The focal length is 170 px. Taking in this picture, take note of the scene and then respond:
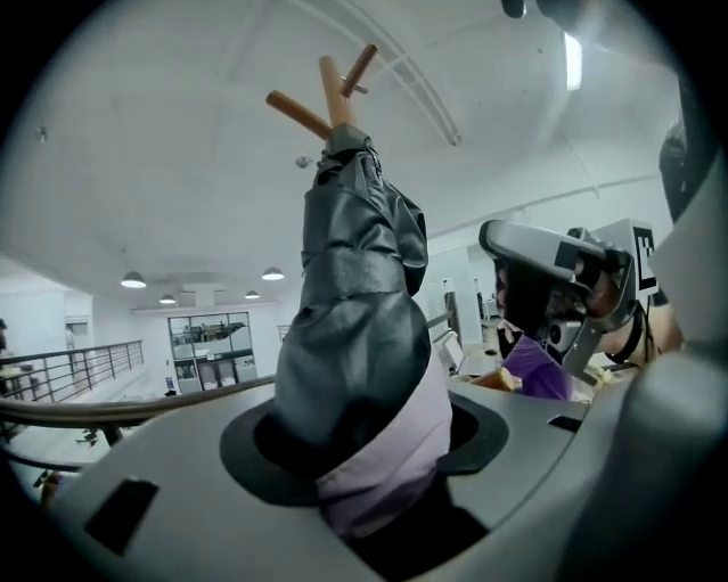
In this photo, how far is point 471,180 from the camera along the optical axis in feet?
6.390

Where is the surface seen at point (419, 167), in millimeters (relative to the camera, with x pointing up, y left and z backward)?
(2034, -918, -2402)

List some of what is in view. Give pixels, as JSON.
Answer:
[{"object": "pale lilac band", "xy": [389, 467]}, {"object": "folded umbrella", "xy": [352, 308]}, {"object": "wooden pegs", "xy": [337, 98]}]

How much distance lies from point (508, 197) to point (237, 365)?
7949 mm

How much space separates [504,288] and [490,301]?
4.815 meters

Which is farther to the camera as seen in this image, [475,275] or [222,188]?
[475,275]

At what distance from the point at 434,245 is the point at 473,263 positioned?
119.0 cm

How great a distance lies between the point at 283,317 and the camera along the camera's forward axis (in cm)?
592.0

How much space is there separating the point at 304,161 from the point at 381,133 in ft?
4.115

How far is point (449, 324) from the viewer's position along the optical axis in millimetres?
2164

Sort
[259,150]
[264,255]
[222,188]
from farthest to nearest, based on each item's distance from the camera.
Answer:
[264,255] > [222,188] > [259,150]

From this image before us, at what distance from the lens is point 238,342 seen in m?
5.174

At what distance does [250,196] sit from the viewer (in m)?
2.586

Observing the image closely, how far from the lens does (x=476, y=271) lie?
3.958m

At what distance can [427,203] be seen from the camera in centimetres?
240.5

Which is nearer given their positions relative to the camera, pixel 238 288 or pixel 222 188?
pixel 222 188

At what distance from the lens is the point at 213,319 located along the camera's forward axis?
4.864 m

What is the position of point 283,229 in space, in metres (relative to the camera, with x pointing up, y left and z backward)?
(1.483, 1.947, -3.785)
